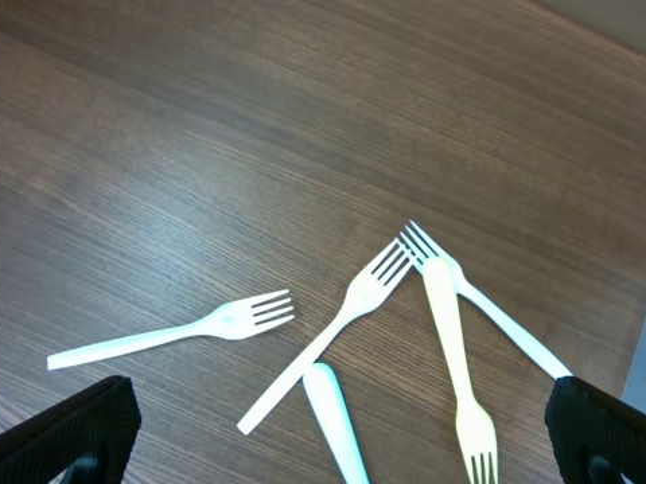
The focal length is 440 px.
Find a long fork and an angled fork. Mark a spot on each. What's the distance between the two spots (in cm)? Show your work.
Long fork: pixel (380, 276), depth ≈ 32.8 cm
Angled fork: pixel (242, 317), depth ≈ 30.9 cm
Difference in the image plane ≈ 10.2 cm
Depth difference = 32.8 - 30.9 = 1.9 cm
Straight-line distance = √(difference in the image plane² + depth difference²) = √(10.2² + 1.9²) = 10.4 cm
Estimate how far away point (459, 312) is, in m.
0.328
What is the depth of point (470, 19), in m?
0.410
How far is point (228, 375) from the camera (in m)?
0.301
